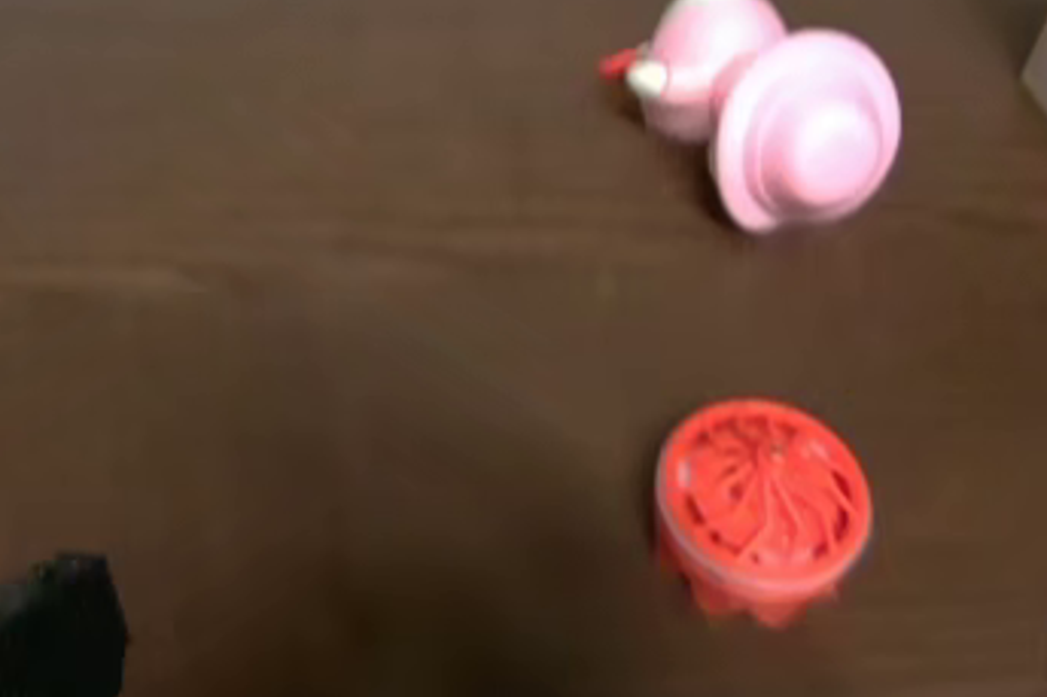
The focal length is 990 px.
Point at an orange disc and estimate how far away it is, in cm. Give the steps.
Location: (762, 485)
Edges: (694, 414), (823, 594)
Apparent size = √((823 − 694)² + (594 − 414)²) = 221 px
Real size ≈ 5.3 cm
Distance from the camera = focal length × real size / apparent size = 990 × 5.3 / 221 = 23.7 cm
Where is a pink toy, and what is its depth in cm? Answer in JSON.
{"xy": [750, 86], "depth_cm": 30.6}
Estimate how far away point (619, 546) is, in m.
0.252
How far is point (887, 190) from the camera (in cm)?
35.6
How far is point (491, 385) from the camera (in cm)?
28.6
